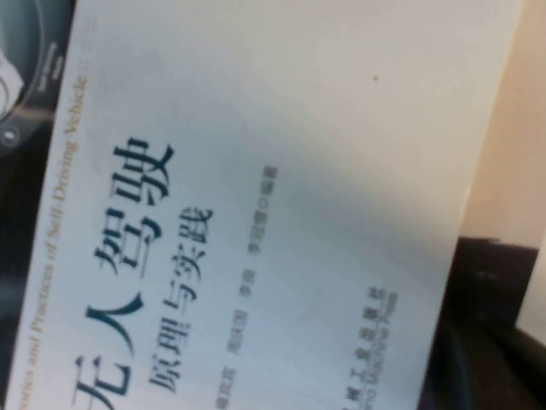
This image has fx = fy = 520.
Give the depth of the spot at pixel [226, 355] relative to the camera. Depth: 14.1 cm.
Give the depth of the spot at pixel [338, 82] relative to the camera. Depth: 12.8 cm.
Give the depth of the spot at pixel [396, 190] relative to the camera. Depth: 12.8 cm.
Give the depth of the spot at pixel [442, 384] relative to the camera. Depth: 11.5 cm.
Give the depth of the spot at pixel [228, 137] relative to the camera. Depth: 13.8 cm.
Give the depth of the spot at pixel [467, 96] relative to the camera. Depth: 12.0 cm.
